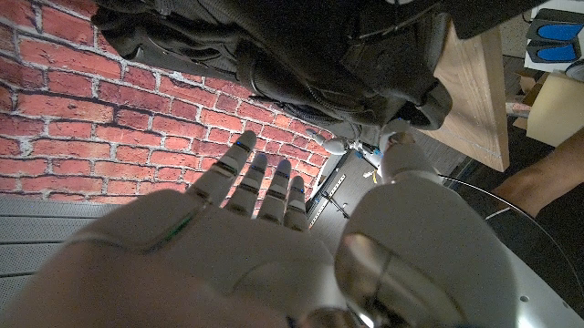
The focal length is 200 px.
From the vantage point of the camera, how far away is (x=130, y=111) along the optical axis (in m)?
0.683

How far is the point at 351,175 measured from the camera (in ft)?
7.713

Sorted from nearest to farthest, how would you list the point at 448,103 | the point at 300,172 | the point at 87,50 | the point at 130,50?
the point at 448,103 → the point at 130,50 → the point at 87,50 → the point at 300,172

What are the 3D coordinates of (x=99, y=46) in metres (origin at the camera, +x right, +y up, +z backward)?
(-0.542, 0.319, -0.558)

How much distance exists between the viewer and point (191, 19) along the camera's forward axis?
0.610 ft

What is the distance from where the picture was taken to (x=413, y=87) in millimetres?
165

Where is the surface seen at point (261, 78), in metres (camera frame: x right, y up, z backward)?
(-0.030, 0.074, -0.175)

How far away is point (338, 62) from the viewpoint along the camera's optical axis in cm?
14.1

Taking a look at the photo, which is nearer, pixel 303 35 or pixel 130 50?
pixel 303 35

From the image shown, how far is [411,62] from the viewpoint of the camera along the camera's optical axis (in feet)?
0.517

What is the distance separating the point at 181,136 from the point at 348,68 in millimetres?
831

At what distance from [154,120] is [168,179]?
0.824 ft

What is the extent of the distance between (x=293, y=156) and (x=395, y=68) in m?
1.031

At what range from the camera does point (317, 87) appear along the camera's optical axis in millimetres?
144

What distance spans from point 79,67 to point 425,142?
2204 millimetres

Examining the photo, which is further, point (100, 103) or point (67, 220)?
point (67, 220)

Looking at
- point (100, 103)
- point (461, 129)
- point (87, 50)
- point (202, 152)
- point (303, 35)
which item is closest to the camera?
point (303, 35)

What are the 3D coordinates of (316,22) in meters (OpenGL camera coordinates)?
(0.013, 0.091, -0.134)

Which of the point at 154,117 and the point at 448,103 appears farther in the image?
the point at 154,117

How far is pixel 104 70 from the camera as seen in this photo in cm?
59.4

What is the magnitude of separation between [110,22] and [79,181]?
28.84 inches

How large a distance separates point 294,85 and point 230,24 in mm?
73

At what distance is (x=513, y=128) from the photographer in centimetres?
147.4
